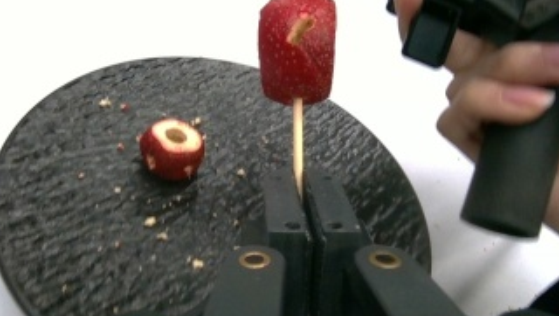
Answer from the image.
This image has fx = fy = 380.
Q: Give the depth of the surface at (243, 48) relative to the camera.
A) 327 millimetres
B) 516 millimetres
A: A) 327 millimetres
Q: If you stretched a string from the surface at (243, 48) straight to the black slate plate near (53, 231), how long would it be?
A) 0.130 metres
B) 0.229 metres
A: B) 0.229 metres
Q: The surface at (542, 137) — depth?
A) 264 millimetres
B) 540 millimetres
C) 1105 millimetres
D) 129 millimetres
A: D) 129 millimetres
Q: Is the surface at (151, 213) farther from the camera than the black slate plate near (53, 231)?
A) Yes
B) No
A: A) Yes
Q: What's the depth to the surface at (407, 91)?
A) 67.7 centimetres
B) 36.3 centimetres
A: B) 36.3 centimetres
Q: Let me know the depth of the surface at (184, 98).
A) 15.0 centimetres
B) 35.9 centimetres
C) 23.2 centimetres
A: C) 23.2 centimetres
